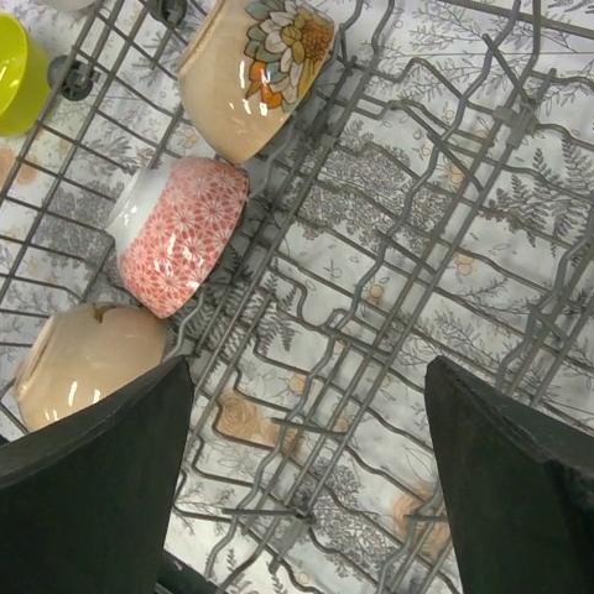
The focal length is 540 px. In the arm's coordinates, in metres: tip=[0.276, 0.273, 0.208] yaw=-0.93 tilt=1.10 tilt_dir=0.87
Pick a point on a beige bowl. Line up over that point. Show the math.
Beige bowl: at (259, 48)
Going straight down, the gripper lands at: (443, 385)
Gap right in the image ~ -0.074 m
Gap up in the image ~ 0.186 m
Image right, in the arm's axes = (cos(yaw), sin(yaw)) = (cos(-0.93), sin(-0.93)) = (0.598, -0.802)
Image up, in the arm's axes = (-sin(yaw), cos(yaw)) = (0.802, 0.598)
Move = gap right * image right + gap up * image up = -0.074 * (0.598, -0.802) + 0.186 * (0.802, 0.598) = (0.105, 0.171) m
Goal = tip + move = (0.276, 0.273) + (0.105, 0.171) = (0.381, 0.444) m
Distance to move = sqrt(0.105**2 + 0.171**2) = 0.201 m
Lined up before moving (within 0.02 m)? 0.201 >= 0.02, so no
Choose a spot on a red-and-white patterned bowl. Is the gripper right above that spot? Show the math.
Red-and-white patterned bowl: at (178, 209)
Going straight down, the gripper lands at: (443, 385)
Gap right in the image ~ -0.130 m
Gap up in the image ~ 0.101 m
Image right, in the arm's axes = (cos(yaw), sin(yaw)) = (cos(-0.93), sin(-0.93)) = (0.598, -0.802)
Image up, in the arm's axes = (-sin(yaw), cos(yaw)) = (0.802, 0.598)
Move = gap right * image right + gap up * image up = -0.130 * (0.598, -0.802) + 0.101 * (0.802, 0.598) = (0.003, 0.165) m
Goal = tip + move = (0.276, 0.273) + (0.003, 0.165) = (0.279, 0.438) m
Distance to move = sqrt(0.003**2 + 0.165**2) = 0.165 m
Lined up (within 0.02 m)? 0.165 >= 0.02, so no
